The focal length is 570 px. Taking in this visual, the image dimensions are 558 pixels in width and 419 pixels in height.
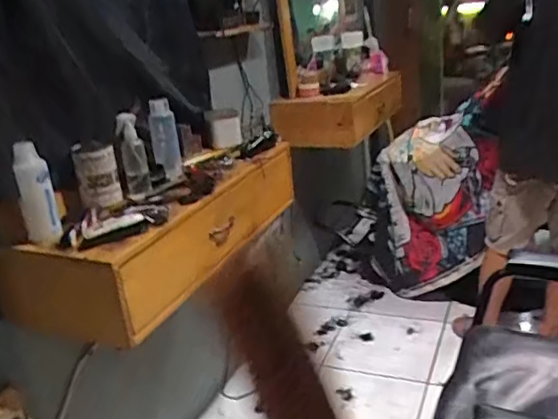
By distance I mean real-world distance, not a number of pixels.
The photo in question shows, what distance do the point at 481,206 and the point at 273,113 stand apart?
870mm

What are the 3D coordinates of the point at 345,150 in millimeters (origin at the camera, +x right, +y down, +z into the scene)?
(253, -226, 2175)

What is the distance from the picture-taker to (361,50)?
2.45 m

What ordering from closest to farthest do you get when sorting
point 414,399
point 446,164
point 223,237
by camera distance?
point 223,237 → point 414,399 → point 446,164

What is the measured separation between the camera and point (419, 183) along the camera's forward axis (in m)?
2.23

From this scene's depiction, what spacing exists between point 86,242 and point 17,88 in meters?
0.31

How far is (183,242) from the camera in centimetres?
132.9

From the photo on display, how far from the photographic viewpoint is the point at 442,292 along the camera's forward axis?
7.792 ft

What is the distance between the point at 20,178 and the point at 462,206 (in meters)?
1.63

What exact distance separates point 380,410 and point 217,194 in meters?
1.01

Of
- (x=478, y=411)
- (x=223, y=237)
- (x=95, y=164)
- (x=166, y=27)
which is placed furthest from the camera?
(x=166, y=27)

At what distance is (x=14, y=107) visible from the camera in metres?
1.06

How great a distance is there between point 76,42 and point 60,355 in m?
0.73

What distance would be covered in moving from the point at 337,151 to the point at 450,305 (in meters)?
0.78

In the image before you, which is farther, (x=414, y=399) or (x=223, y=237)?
(x=414, y=399)

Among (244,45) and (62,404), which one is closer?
(62,404)

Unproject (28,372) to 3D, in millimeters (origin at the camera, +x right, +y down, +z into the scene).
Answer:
(-607, 395, 1375)

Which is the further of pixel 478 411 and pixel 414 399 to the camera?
pixel 414 399

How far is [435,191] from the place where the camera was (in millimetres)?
2191

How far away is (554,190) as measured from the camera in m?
1.78

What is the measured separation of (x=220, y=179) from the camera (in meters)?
1.32

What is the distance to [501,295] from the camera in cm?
215.9

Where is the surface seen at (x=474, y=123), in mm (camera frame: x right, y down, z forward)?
(743, -328, 2161)
